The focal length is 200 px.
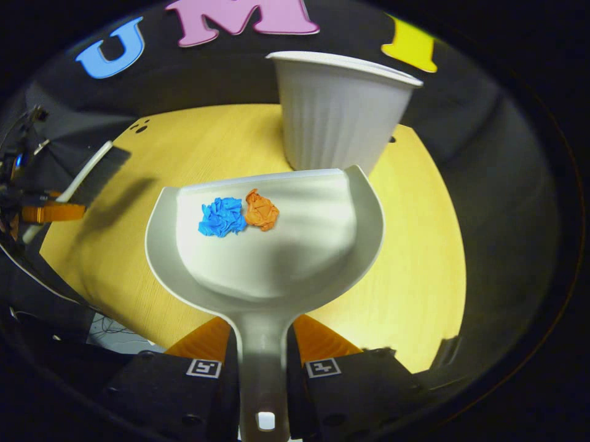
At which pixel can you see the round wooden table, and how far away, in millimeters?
(420,245), 215 millimeters

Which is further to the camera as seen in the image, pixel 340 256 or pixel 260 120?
pixel 260 120

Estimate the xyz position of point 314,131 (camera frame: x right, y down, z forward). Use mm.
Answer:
(23, -102, 178)

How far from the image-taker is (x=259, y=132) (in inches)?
12.82

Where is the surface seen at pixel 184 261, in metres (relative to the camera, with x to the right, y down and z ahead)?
(-0.098, 0.041, 0.151)

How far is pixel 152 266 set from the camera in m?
0.111

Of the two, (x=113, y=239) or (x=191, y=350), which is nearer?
(x=191, y=350)

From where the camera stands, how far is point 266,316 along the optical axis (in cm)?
10.9

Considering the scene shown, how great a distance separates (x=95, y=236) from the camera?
19.8 cm

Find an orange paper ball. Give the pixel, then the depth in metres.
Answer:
(261, 209), 0.172 metres

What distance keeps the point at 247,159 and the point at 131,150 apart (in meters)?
0.326

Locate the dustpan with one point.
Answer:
(267, 270)

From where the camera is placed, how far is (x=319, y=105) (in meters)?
0.146

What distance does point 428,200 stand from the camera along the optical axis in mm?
255

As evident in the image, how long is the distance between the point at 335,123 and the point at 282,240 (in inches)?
5.18

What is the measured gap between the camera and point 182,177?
264 millimetres

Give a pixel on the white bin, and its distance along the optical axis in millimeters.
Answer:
(340, 116), 151 millimeters

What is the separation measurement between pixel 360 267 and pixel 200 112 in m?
0.528

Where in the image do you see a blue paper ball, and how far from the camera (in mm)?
[222,217], 170 mm

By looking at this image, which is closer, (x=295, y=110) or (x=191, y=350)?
(x=191, y=350)

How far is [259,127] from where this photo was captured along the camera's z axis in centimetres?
33.4

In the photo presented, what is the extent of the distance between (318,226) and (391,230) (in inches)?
4.54
